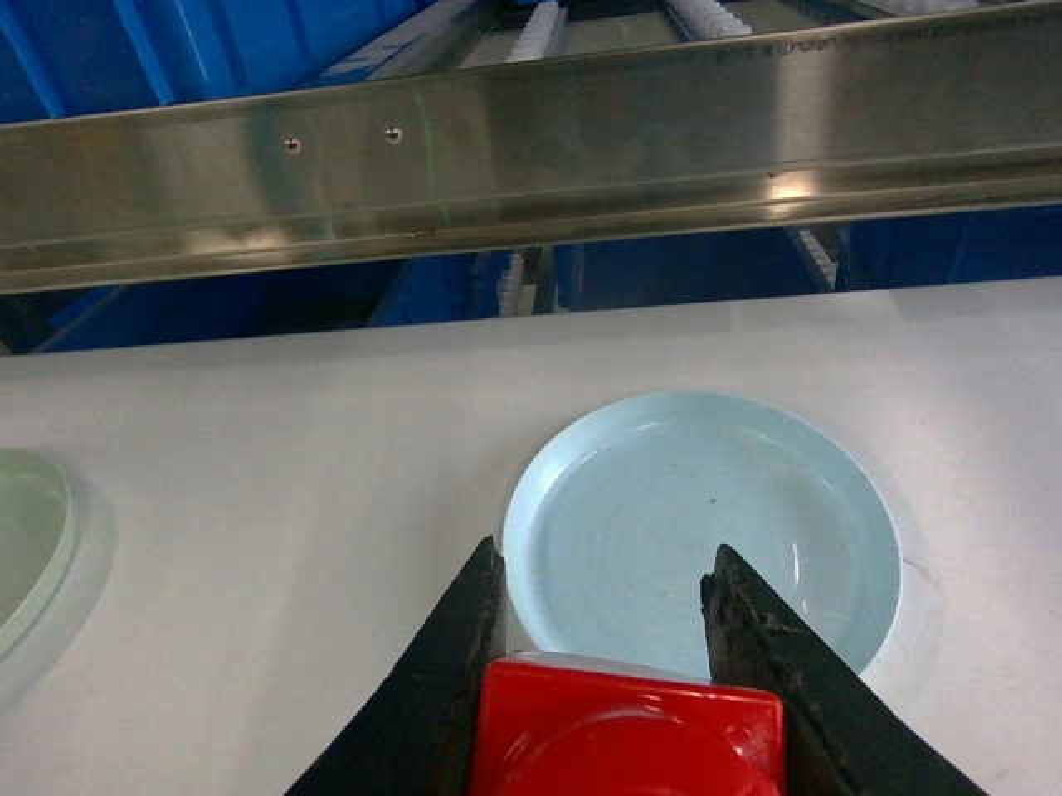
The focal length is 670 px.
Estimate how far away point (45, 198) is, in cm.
38.2
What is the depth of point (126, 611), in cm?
34.9
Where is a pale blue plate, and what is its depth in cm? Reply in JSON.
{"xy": [624, 506], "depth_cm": 35.1}
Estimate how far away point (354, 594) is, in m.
0.340
